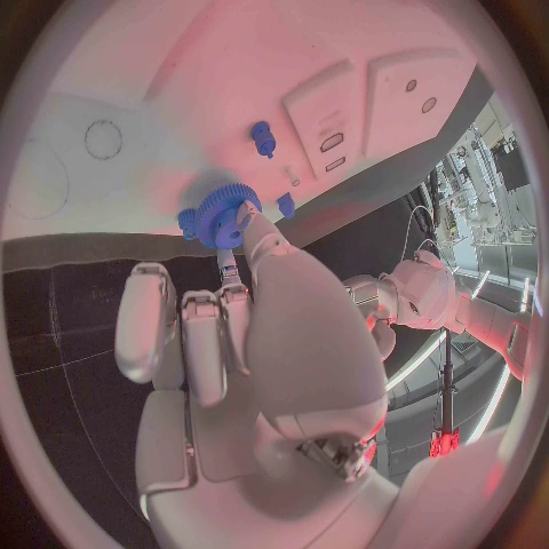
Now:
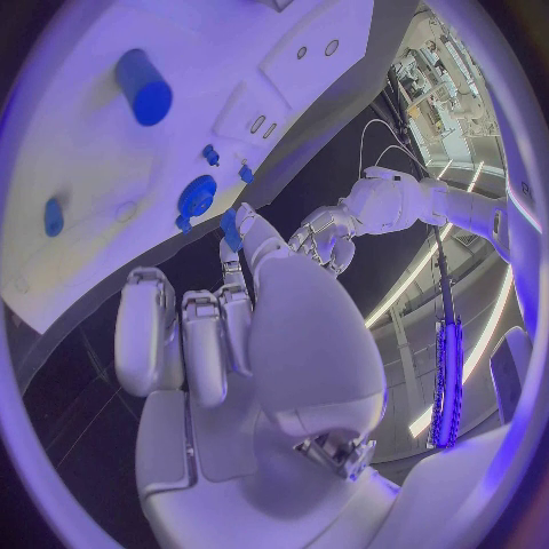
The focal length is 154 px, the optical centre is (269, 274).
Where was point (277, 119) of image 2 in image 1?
[348, 154]
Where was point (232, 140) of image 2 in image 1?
[294, 143]
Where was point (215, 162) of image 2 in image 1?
[268, 152]
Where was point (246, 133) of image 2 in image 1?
[315, 144]
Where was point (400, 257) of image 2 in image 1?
[399, 355]
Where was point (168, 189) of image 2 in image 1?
[183, 152]
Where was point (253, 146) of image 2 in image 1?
[311, 172]
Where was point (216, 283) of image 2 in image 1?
hidden
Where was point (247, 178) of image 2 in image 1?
[286, 211]
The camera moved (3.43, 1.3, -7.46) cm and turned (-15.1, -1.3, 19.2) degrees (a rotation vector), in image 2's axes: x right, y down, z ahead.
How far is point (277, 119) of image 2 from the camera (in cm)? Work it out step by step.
Same point in image 1: (348, 154)
Lens distortion: too large to triangulate
Depth ≈ 17.5 cm
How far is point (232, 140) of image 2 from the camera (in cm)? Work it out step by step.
Same point in image 1: (294, 143)
Lens distortion: too large to triangulate
Depth ≈ 16.3 cm
